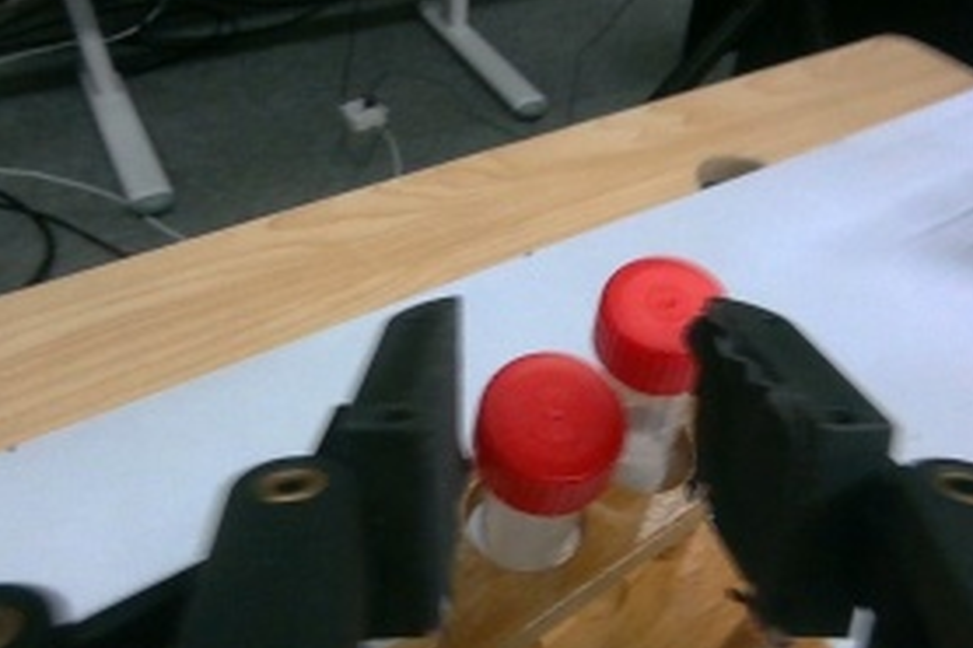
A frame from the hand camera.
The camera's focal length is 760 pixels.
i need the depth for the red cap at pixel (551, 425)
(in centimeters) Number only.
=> 10.1
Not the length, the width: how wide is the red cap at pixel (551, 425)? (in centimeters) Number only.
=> 1.9
